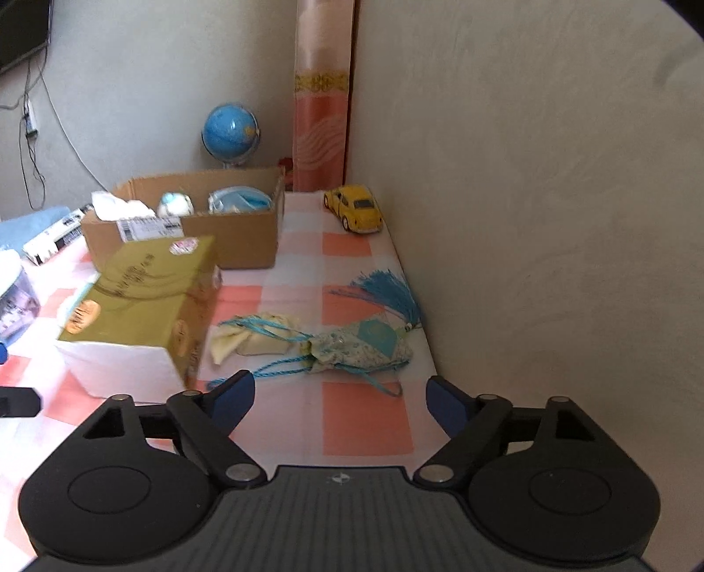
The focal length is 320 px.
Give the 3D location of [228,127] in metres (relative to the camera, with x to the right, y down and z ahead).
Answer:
(-0.366, -0.567, 0.914)

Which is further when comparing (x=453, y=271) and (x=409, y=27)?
(x=409, y=27)

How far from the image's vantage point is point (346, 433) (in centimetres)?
19.0

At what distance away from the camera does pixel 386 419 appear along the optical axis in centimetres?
19.9

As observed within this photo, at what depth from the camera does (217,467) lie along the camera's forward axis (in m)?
0.055

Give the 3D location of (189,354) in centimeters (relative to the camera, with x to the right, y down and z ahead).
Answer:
(-9.9, 3.4, 19.8)

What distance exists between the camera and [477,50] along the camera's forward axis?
0.154 meters

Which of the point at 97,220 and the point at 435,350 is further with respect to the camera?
the point at 97,220

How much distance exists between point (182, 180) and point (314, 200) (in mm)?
194

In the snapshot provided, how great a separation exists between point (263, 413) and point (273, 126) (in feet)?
3.902

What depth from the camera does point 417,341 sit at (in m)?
0.257

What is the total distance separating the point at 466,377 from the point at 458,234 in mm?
98

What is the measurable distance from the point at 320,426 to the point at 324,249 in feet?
0.706

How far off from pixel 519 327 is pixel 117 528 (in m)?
0.169

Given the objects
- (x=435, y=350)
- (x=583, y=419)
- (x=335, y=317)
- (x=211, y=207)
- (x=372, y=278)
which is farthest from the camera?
(x=211, y=207)

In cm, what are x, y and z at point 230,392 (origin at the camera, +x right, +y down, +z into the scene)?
(-3.9, 3.1, 10.8)

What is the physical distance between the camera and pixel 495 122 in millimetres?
154

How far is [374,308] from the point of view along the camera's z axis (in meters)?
0.285

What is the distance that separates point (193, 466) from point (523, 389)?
0.146 metres

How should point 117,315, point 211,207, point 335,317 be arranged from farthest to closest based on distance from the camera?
point 211,207 > point 335,317 > point 117,315

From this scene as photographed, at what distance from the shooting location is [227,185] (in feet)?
1.255

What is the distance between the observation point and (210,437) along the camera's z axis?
6.6cm

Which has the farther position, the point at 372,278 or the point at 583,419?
the point at 372,278
